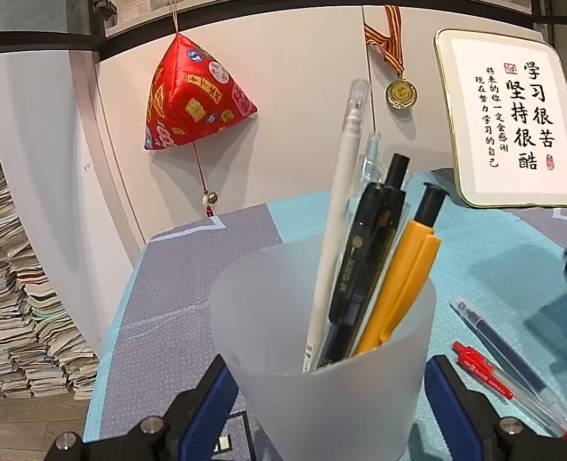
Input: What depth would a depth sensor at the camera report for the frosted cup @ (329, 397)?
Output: 7.4 cm.
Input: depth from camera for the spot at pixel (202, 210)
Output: 64.9 cm.
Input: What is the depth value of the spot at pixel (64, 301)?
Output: 61.5 cm.
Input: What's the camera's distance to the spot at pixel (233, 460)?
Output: 13.5 cm.
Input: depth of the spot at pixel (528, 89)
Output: 30.0 cm.
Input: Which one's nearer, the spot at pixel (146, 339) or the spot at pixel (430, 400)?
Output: The spot at pixel (430, 400).
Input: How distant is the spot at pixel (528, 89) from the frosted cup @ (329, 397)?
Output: 43.7 cm.
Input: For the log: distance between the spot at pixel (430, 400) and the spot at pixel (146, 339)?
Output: 21.8 cm.
